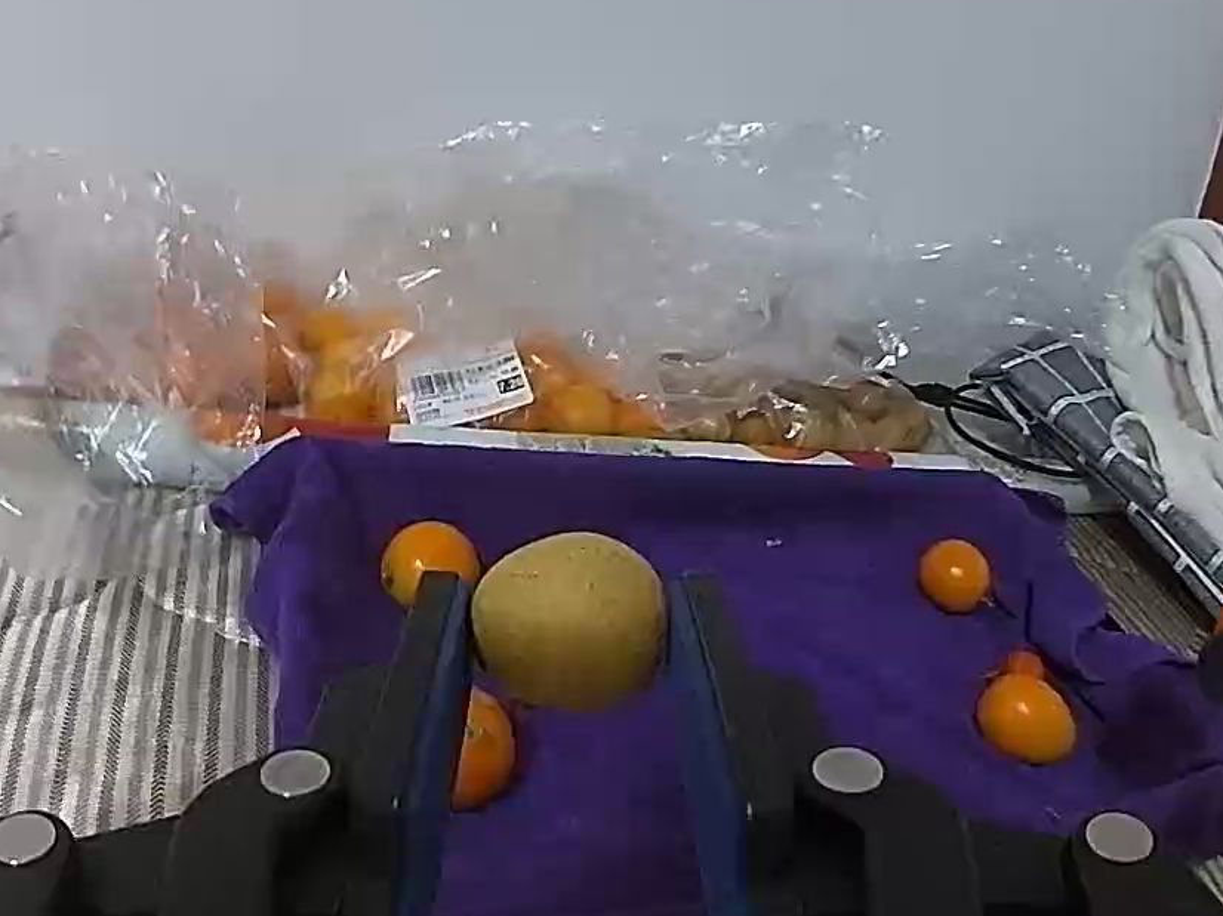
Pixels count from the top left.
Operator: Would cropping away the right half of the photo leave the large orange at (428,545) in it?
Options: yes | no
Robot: yes
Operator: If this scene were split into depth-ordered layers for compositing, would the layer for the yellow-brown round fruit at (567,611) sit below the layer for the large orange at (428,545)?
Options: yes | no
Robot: no
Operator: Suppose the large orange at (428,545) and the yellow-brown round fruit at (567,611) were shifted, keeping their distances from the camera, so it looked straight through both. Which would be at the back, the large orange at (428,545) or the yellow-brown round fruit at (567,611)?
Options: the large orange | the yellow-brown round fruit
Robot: the large orange
